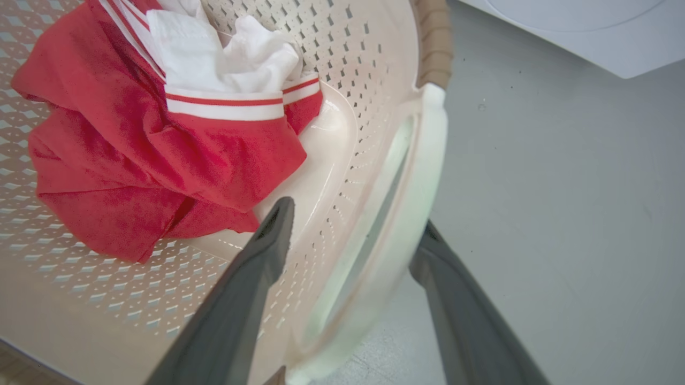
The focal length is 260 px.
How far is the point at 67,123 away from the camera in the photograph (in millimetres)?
163

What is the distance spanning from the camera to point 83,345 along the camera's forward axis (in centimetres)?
11.8

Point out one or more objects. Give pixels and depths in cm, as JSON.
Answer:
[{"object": "white washing machine", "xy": [588, 32], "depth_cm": 19.9}]

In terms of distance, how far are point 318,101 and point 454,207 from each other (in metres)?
0.16

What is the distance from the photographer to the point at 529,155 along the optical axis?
0.24m

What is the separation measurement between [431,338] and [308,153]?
0.670ft

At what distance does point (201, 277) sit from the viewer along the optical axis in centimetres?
20.4

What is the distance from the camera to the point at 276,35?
19.7cm

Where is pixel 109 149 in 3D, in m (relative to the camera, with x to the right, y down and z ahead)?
(-0.153, -0.027, 0.172)

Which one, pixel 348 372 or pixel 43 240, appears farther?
pixel 348 372

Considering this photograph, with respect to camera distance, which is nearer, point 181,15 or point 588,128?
point 181,15

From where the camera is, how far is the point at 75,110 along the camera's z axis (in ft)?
0.55

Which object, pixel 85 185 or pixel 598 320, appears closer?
pixel 85 185

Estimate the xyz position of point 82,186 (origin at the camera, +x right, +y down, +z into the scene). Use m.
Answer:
(-0.175, -0.003, 0.174)

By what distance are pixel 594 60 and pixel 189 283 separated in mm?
380

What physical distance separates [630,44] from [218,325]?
1.059 ft

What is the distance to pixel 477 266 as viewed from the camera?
24.3 centimetres

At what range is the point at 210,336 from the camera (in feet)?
0.23
